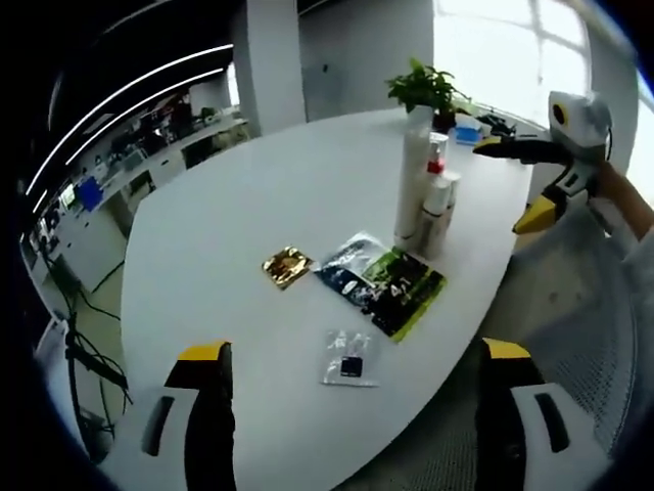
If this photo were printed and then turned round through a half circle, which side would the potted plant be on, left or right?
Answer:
left
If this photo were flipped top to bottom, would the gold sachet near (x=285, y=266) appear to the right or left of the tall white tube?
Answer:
left
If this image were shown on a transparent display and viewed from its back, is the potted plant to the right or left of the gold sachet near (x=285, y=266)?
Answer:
left
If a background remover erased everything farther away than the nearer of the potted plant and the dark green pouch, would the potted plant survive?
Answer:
no
